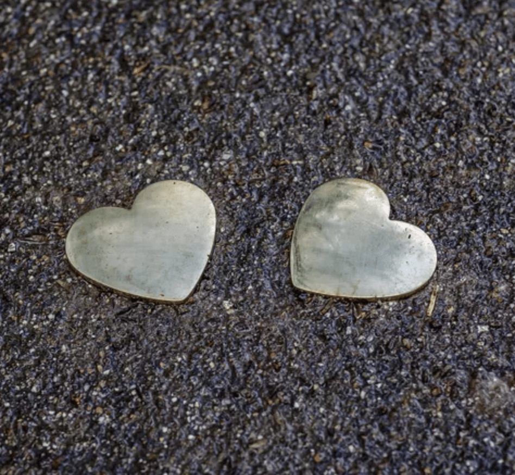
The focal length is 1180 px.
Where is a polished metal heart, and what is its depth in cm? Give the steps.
Position in the image: (147, 243)
Opposite edges: (70, 262), (214, 224)
Size in the image = √((214 - 70)² + (262 - 224)²) = 149 px
Actual size ≈ 2.5 cm
Distance = focal length · actual size / size in the image = 1180 · 2.5 / 149 = 19.8 cm
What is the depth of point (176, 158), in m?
0.212
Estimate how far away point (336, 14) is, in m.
0.228
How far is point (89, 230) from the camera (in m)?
0.199
